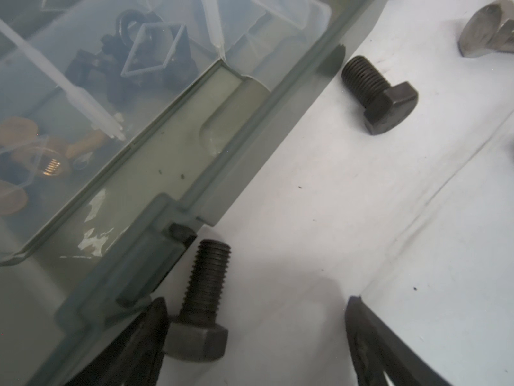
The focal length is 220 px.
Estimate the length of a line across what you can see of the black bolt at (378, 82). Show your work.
Actual size ≈ 3.8 cm
Edges: (366, 58), (399, 123)
Apparent size = √((399 - 366)² + (123 - 58)²) = 73 px
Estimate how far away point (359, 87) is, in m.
0.119
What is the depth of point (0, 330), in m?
0.095
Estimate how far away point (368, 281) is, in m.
0.102
